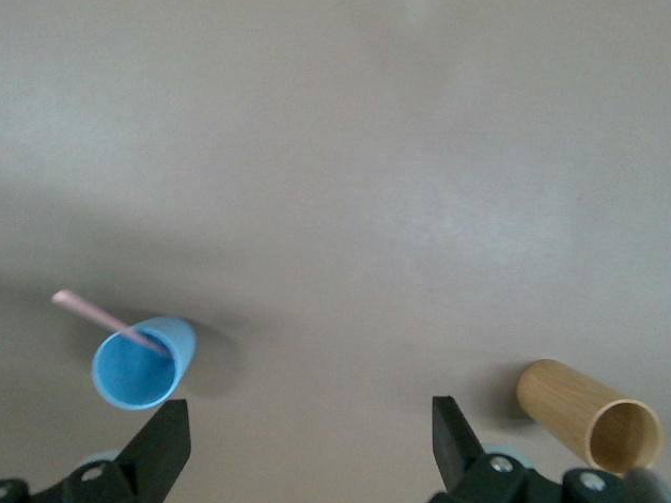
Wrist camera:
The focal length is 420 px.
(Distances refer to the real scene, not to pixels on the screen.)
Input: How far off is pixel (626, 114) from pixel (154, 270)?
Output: 59.8 cm
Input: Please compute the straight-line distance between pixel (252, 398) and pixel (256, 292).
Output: 13.0 cm
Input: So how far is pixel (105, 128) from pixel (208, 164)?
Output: 12.0 cm
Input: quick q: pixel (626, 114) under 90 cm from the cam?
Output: yes
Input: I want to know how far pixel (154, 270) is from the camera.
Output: 47.6 cm
